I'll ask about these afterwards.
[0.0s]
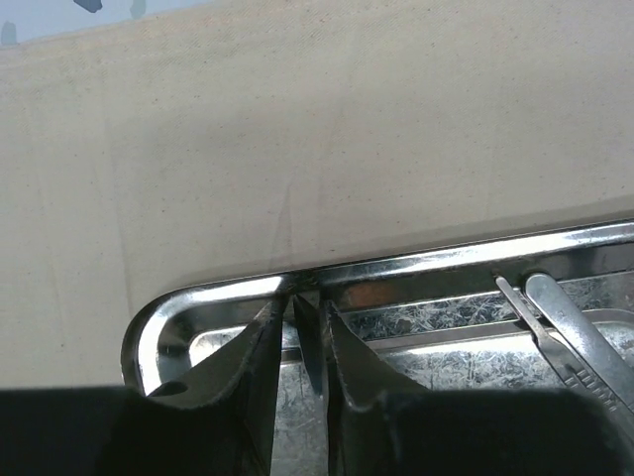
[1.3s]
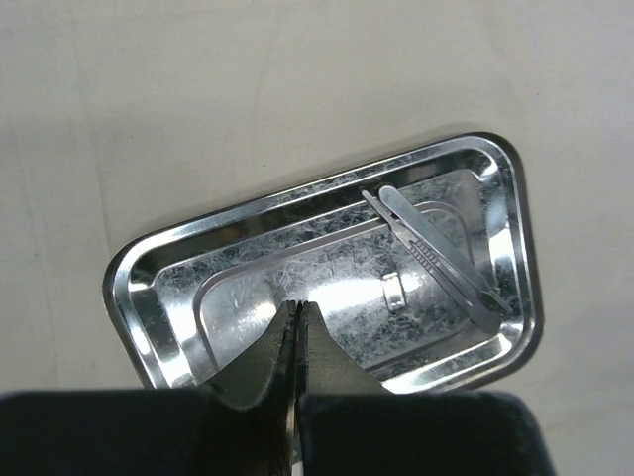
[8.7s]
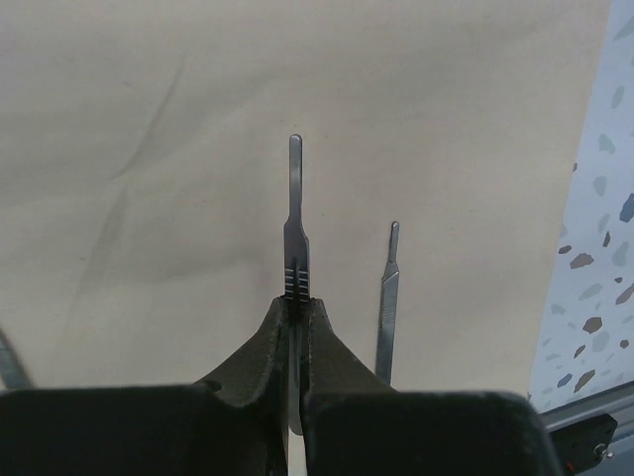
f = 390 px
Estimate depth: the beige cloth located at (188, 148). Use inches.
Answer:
6.1 inches, roughly.
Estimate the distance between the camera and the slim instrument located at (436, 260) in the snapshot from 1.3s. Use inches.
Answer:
I'd say 9.3 inches.
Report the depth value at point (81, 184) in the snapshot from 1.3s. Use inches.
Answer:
Somewhere near 7.5 inches.
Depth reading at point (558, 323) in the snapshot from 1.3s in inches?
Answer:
It's roughly 10.5 inches from the lens.
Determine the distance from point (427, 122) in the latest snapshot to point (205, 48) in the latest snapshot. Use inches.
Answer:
Estimated: 4.0 inches.
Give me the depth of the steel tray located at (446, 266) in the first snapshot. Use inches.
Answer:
5.2 inches.
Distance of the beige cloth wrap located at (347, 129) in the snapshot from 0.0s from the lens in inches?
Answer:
Maybe 5.4 inches.
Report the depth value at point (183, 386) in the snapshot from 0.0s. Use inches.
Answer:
2.8 inches or so.
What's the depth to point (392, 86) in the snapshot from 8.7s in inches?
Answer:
Close to 6.7 inches.
